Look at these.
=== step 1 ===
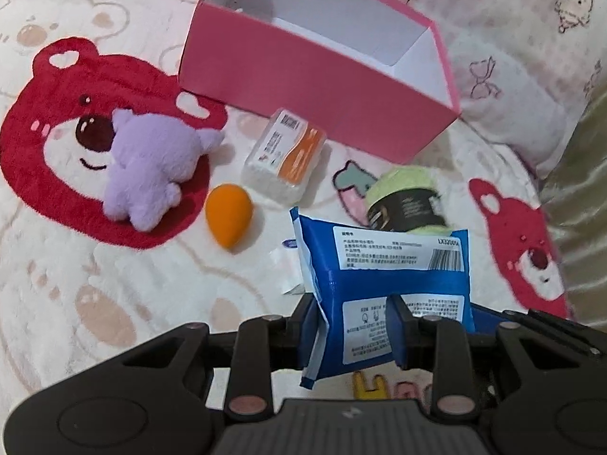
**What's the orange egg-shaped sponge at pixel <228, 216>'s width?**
1.6 inches

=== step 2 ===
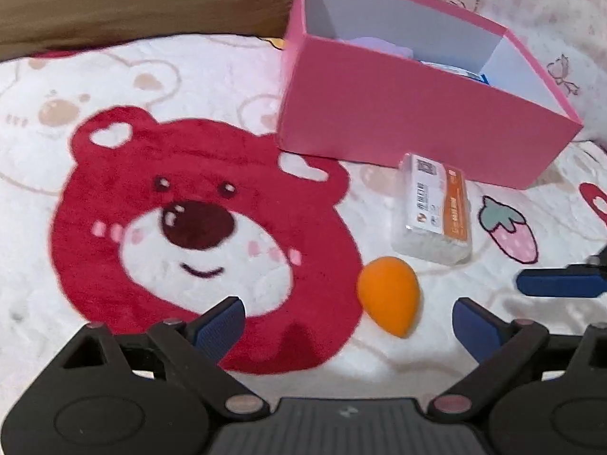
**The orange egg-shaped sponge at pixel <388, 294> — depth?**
8.2 inches

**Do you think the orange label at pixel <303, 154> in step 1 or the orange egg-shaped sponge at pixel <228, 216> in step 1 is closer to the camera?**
the orange egg-shaped sponge

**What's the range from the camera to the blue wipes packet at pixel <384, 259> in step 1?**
5.8 inches

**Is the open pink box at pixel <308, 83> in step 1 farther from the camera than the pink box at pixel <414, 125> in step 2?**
yes

